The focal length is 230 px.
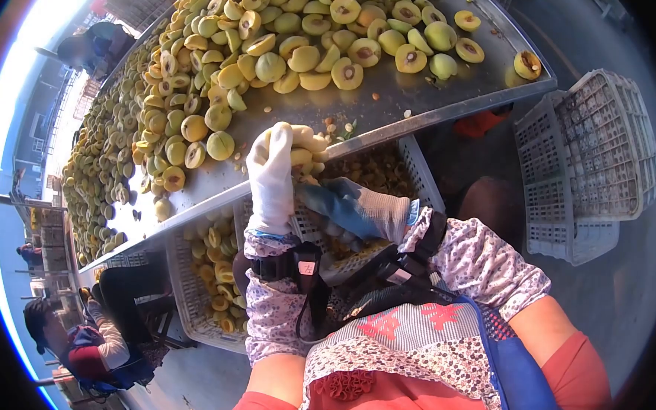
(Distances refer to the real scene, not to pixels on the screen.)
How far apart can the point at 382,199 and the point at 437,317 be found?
0.504ft

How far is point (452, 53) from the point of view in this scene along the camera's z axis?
0.326 m

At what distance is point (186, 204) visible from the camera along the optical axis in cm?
46.7

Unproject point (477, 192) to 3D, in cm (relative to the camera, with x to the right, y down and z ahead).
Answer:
(22.0, -1.6, 28.6)

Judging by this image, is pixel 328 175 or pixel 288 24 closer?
pixel 288 24

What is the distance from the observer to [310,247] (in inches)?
11.50

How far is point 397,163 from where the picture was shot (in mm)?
632

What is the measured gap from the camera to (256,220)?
0.285 meters

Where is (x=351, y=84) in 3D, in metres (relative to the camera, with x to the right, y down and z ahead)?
(0.041, -0.211, 0.361)

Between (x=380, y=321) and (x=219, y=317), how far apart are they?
0.617 metres

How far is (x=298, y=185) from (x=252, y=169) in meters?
0.061

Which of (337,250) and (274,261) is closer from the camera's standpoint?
(274,261)

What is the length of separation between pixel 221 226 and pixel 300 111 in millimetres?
421

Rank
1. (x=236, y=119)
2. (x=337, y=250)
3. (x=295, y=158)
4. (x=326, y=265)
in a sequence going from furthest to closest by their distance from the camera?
(x=337, y=250), (x=326, y=265), (x=236, y=119), (x=295, y=158)

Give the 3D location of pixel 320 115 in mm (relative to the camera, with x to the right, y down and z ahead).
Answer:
(-14, -164, 396)

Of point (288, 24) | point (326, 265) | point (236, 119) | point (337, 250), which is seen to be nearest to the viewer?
point (288, 24)

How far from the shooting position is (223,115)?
1.329 feet

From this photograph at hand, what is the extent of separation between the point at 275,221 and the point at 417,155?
1.165 ft

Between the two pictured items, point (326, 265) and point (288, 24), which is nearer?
point (288, 24)

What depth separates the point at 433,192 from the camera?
45.7 cm

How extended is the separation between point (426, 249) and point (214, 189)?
41.5 cm

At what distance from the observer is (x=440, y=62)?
0.316 metres

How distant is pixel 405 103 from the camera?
356 mm
